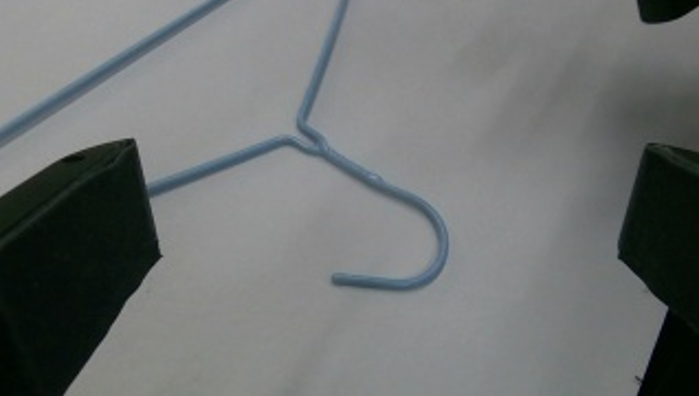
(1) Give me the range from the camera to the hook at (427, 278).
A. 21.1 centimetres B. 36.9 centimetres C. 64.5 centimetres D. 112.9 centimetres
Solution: A.
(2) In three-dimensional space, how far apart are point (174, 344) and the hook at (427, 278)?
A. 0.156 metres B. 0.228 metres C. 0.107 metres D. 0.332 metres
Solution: C.
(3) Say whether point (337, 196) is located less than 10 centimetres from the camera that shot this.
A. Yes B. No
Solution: B.
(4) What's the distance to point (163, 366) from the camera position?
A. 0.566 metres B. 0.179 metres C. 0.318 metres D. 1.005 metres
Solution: B.
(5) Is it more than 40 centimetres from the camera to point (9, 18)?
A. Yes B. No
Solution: B.
